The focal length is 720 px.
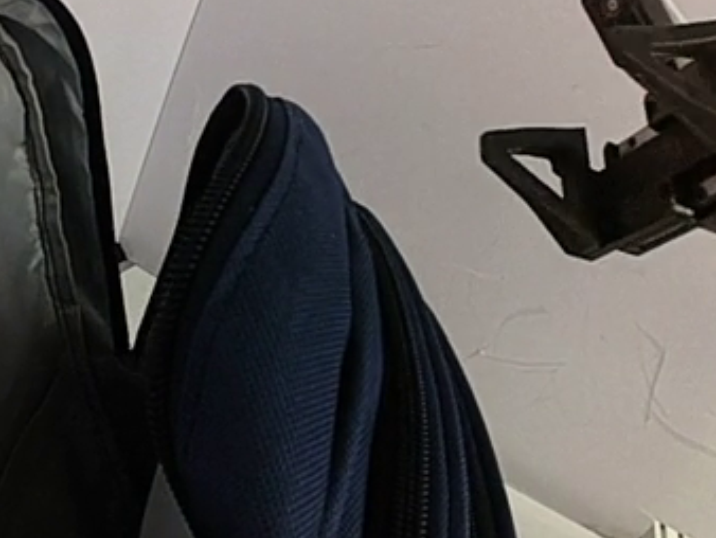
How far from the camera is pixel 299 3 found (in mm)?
721

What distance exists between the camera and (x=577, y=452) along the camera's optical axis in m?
0.78

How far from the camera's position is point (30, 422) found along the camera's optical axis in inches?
10.19

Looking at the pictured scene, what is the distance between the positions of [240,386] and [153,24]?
2.232ft

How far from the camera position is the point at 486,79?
690 mm

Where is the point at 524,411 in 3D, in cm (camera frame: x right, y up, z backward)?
(18.7, -15.9, -78.3)

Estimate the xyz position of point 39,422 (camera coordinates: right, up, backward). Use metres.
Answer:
(-0.125, -0.061, -0.261)

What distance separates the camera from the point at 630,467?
768 mm

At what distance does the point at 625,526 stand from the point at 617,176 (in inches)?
23.52

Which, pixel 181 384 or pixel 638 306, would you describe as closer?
pixel 181 384

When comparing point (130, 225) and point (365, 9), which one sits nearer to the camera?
point (365, 9)

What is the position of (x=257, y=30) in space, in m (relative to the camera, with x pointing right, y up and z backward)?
(-0.106, 0.257, -0.743)

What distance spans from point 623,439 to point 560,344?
0.14m

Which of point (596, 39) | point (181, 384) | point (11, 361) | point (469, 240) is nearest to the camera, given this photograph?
point (181, 384)

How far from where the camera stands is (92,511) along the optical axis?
257 millimetres

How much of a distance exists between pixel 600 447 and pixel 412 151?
39.0 cm

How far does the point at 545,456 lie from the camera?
2.598 ft

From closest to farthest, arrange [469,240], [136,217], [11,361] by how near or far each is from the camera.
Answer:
[11,361] → [469,240] → [136,217]

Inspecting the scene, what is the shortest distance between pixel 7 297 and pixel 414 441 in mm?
189

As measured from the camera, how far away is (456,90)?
70.2 centimetres

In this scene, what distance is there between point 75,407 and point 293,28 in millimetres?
560

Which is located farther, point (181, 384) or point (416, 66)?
point (416, 66)

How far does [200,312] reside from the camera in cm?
10.2
